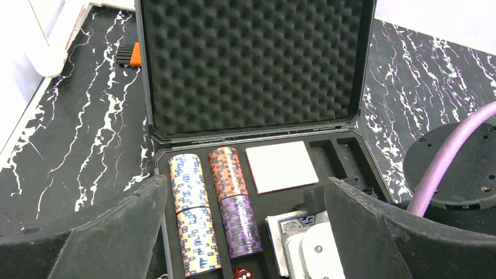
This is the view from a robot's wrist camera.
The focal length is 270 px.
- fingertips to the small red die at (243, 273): 8 in
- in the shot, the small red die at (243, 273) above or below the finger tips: below
